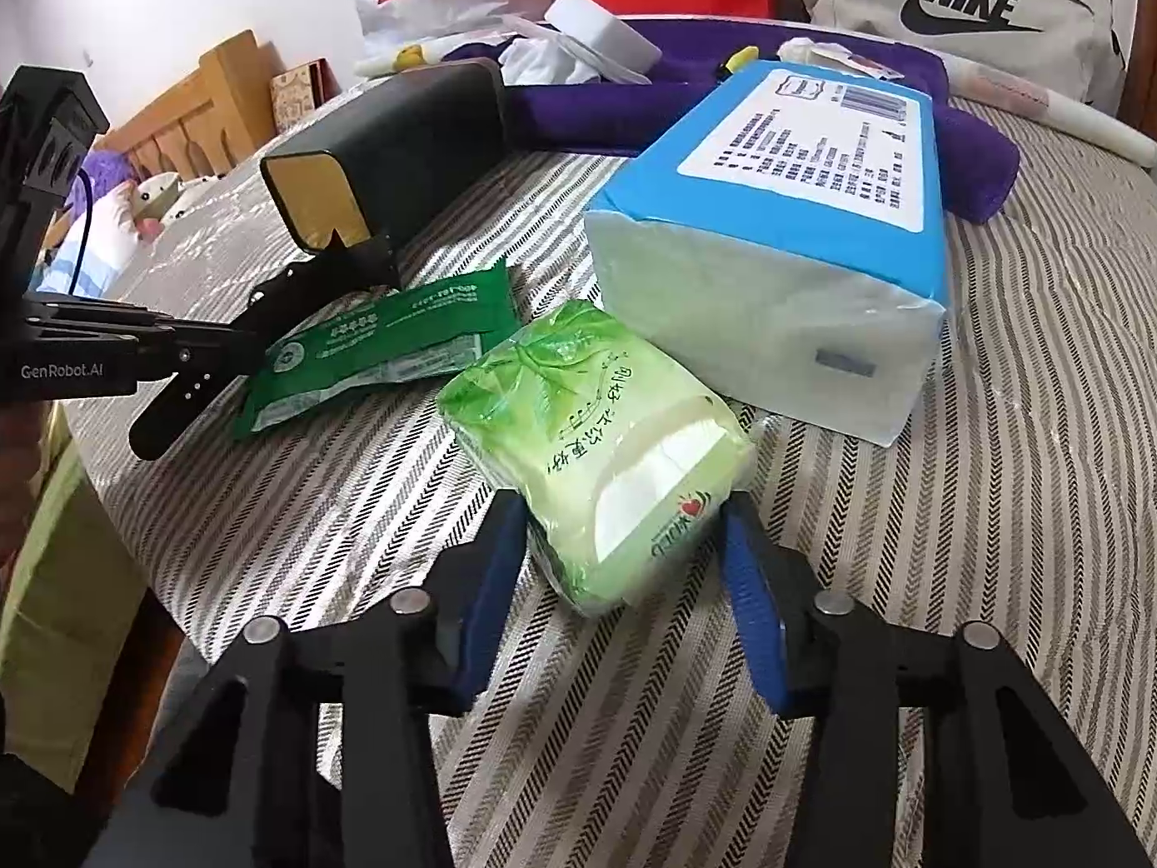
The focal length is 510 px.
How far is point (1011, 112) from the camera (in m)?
0.308
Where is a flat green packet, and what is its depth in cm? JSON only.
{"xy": [379, 339], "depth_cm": 18.1}
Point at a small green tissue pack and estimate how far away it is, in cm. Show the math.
Position in the image: (602, 456)
Edges: (526, 500), (702, 383)
Size in pixels = sqrt((702 - 526)**2 + (500 - 383)**2) = 211 px
Actual size ~ 5.0 cm
Distance = focal length * actual size / size in pixels = 510 * 5.0 / 211 = 12.1 cm
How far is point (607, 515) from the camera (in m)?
0.107
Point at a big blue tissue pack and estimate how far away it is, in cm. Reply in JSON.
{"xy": [787, 206], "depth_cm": 11.0}
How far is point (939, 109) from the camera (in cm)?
18.5
